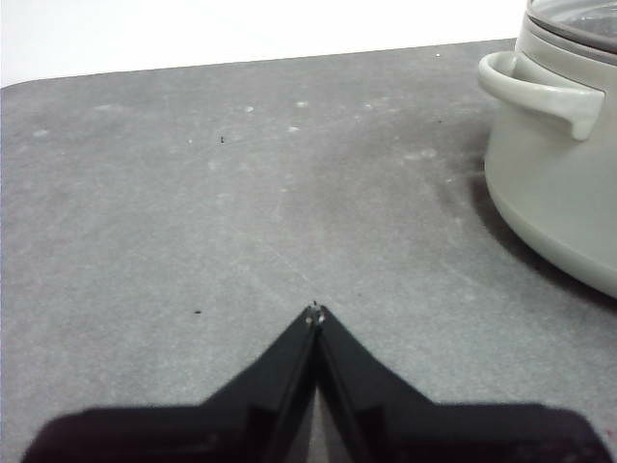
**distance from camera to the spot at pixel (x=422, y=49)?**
Around 68.0 cm.

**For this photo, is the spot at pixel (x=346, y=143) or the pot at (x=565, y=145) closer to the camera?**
The pot at (x=565, y=145).

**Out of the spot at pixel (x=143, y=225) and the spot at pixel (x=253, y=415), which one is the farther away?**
the spot at pixel (x=143, y=225)

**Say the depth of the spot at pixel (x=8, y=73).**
About 64.6 cm from the camera.

